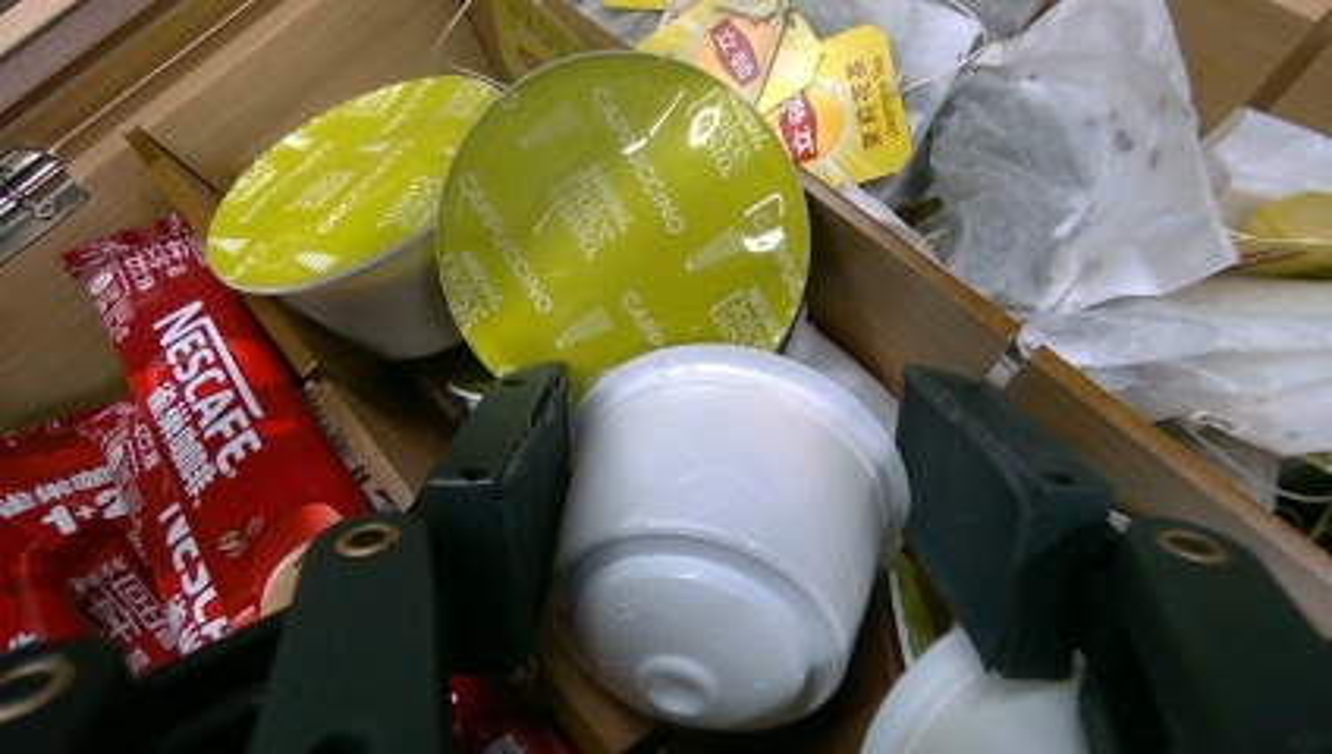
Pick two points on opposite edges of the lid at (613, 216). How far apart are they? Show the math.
True span ≈ 5.2 cm
Edges: (440, 259), (797, 172)
Apparent span = √((797 - 440)² + (259 - 172)²) = 367 px
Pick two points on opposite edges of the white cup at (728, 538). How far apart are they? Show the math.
True span ≈ 3.6 cm
Edges: (564, 519), (876, 556)
Apparent span = √((876 - 564)² + (556 - 519)²) = 314 px
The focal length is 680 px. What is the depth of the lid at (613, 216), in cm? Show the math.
Depth = focal length · true span / apparent span = 680 · 5.2 / 367 = 9.6 cm
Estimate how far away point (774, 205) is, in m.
0.09
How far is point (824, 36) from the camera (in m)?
0.13
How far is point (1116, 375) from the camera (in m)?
0.09
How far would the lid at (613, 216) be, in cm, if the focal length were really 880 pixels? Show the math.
Depth = focal length · true span / apparent span = 880 · 5.2 / 367 = 12.5 cm
